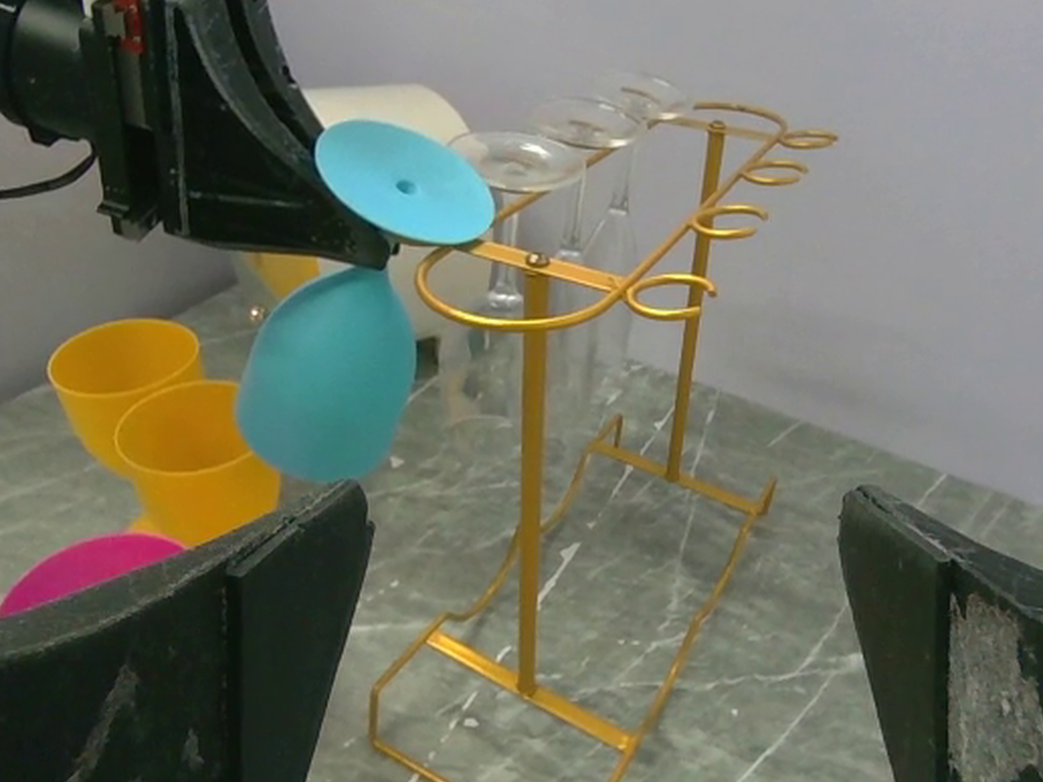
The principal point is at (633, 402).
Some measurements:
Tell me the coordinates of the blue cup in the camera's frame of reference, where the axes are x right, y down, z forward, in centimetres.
[-14.0, -1.2, 36.3]
